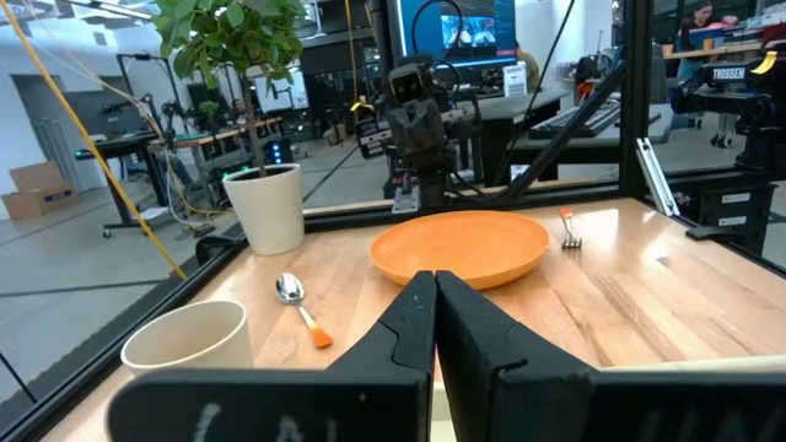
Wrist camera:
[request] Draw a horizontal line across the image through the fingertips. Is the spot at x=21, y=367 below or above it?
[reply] below
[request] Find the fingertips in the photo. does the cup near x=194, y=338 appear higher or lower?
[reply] lower
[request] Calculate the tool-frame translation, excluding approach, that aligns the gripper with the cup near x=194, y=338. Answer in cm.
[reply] left 17.2; down 13.7
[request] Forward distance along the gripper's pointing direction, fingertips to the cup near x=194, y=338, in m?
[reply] 0.169
